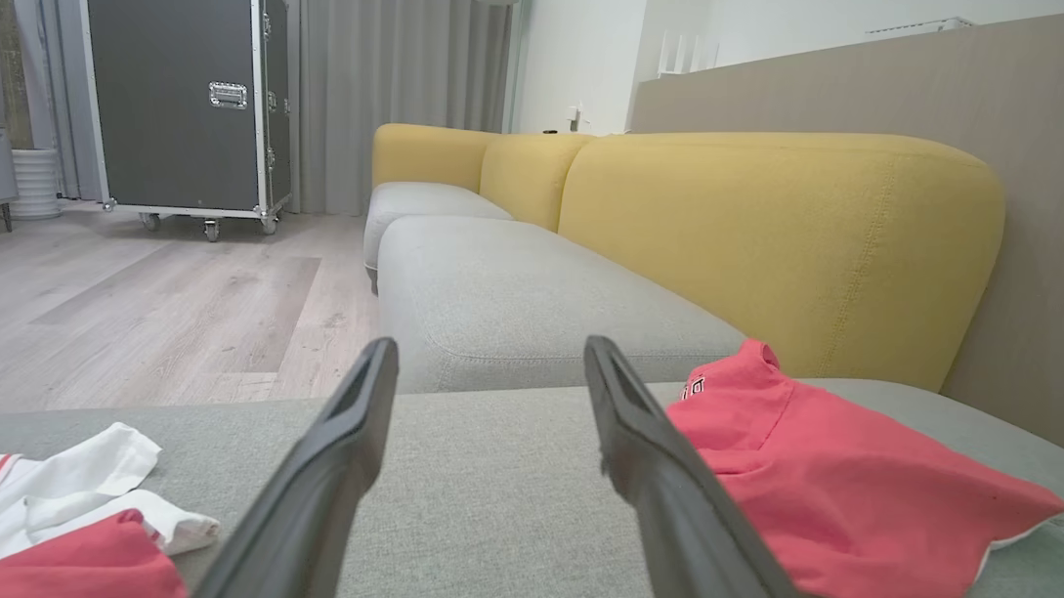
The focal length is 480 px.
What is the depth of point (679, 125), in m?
1.556
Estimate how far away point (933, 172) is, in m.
0.649
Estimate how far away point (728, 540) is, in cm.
6.9
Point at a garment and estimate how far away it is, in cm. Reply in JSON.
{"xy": [880, 514], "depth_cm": 25.2}
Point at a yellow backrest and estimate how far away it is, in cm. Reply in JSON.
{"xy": [820, 235], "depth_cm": 72.1}
